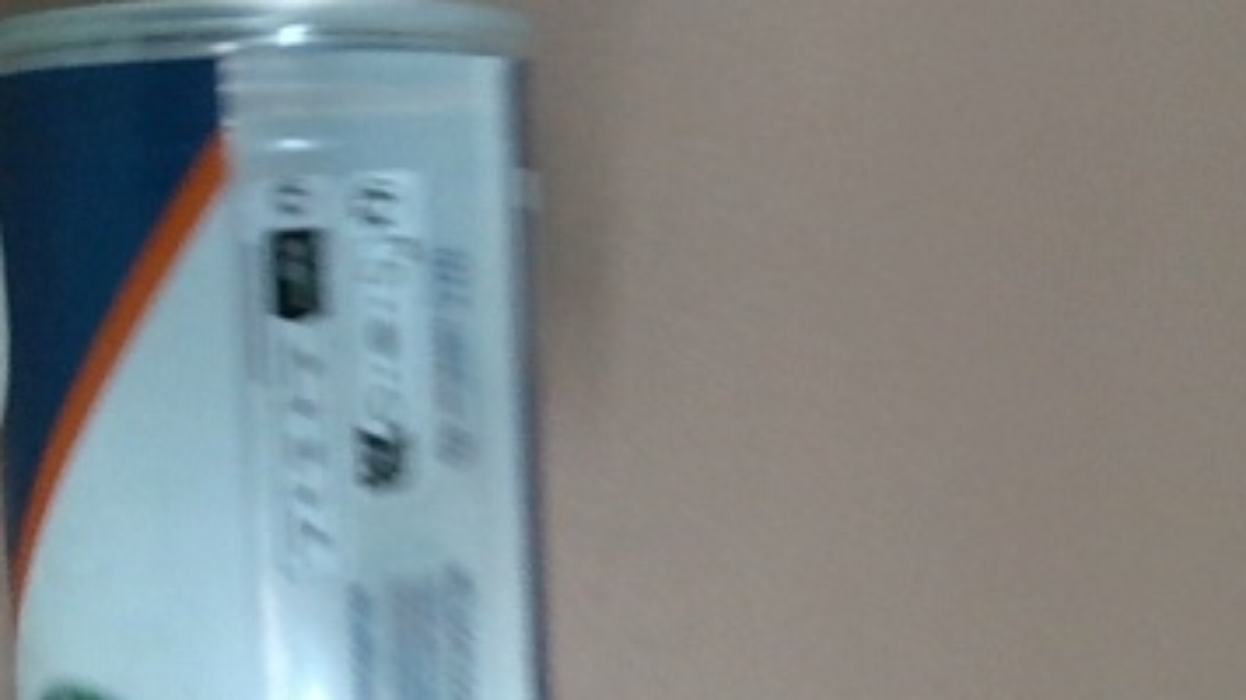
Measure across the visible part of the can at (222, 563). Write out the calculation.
Real span ≈ 6.1 cm
Edges: (11, 572), (536, 552)
Span in pixels = √((536 − 11)² + (572 − 552)²) = 525 px
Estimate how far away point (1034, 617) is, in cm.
25.3
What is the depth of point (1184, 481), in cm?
25.7
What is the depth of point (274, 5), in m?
0.14
